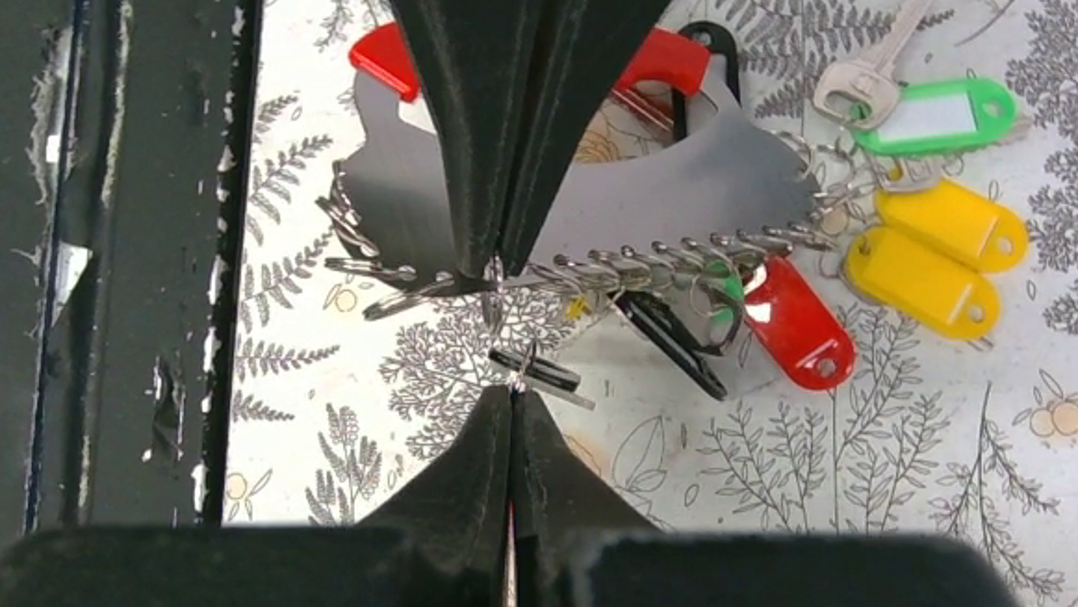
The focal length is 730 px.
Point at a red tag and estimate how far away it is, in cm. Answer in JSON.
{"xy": [798, 329], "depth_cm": 22.3}
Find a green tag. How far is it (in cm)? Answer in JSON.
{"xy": [930, 112], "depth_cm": 22.8}
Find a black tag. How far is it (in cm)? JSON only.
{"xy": [665, 338], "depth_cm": 22.8}
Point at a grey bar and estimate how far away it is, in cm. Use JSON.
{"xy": [641, 197], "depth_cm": 18.9}
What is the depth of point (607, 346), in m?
0.23
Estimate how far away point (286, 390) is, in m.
0.24
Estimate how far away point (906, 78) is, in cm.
23.2
